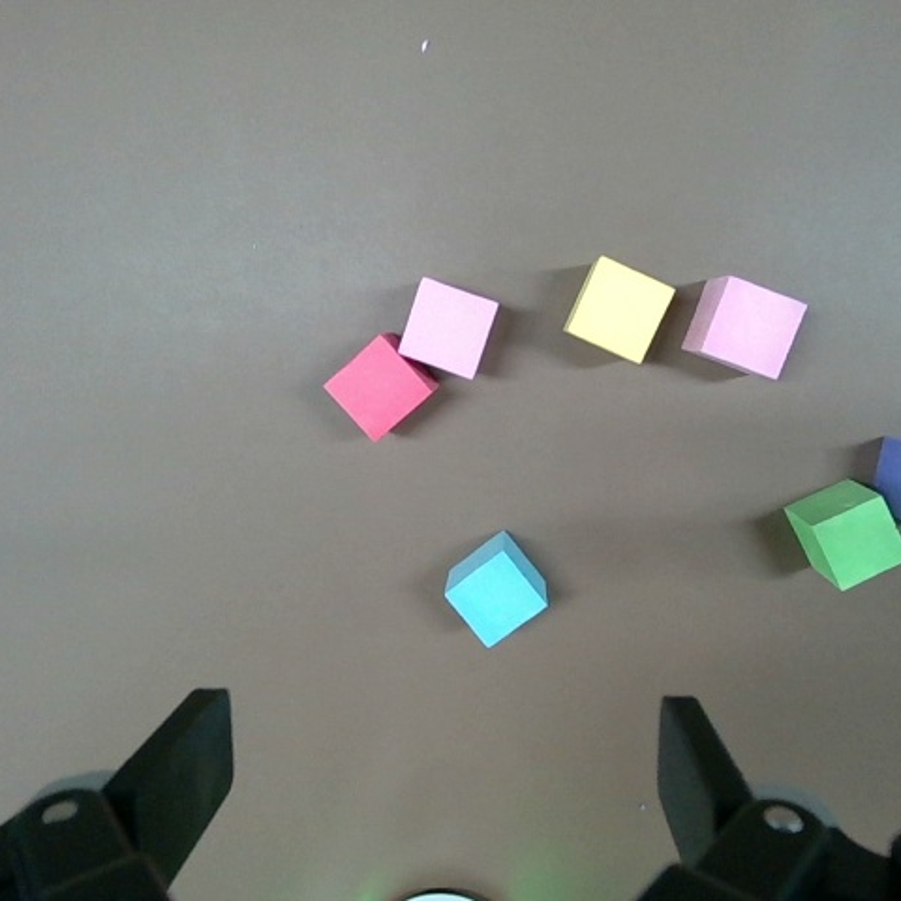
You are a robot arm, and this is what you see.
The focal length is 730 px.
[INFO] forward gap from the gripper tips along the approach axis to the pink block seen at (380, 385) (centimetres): 40
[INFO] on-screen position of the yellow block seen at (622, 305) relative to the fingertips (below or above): above
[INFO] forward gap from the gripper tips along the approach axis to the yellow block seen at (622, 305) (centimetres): 39
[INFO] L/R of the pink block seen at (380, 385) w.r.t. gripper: left
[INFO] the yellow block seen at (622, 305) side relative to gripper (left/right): right
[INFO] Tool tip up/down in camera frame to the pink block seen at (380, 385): up
